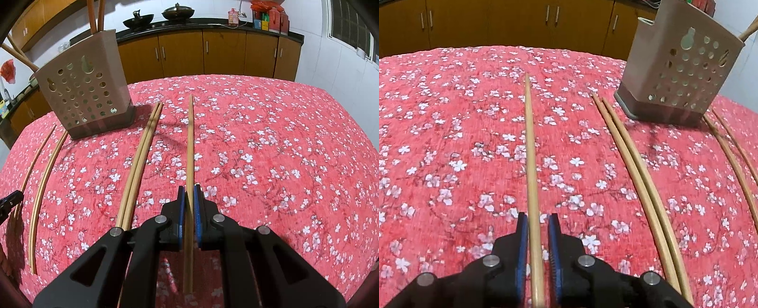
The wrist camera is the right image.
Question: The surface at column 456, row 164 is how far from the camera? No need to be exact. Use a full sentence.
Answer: The surface at column 456, row 164 is at a depth of 14 centimetres.

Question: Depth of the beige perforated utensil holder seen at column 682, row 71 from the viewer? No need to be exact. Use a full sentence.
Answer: From where the picture was taken, the beige perforated utensil holder seen at column 682, row 71 is about 19 centimetres away.

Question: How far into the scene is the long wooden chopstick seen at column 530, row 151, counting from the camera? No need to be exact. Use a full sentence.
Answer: The depth of the long wooden chopstick seen at column 530, row 151 is 16 centimetres.

